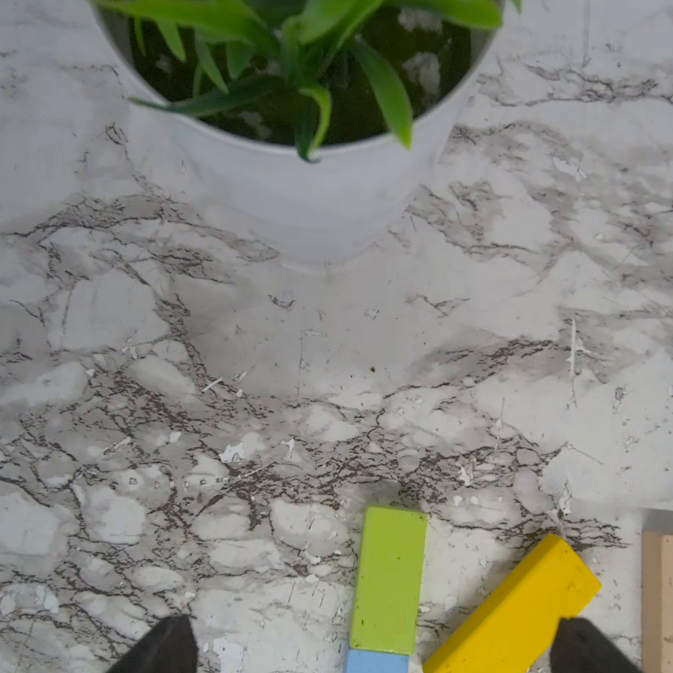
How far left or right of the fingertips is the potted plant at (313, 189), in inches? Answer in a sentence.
The left/right displacement of the potted plant at (313, 189) relative to the tool tip is 0.7 in to the left.
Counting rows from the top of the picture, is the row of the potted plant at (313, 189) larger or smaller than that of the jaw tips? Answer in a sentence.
The row number is smaller for the potted plant at (313, 189).
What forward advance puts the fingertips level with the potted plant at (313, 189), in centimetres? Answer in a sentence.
Counting only the direction the gripper points, the potted plant at (313, 189) is ahead of the jaw tips by 9.1 cm.
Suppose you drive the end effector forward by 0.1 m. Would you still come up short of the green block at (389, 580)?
No.
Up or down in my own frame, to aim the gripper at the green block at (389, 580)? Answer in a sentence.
In the gripper's frame, pointing straight at the green block at (389, 580) requires the gripper to move down.
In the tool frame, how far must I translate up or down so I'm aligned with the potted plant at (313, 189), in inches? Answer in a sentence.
In the gripper frame, the vertical correction needed to align with the potted plant at (313, 189) is 3.0 in up.
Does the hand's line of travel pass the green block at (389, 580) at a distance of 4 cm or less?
No.
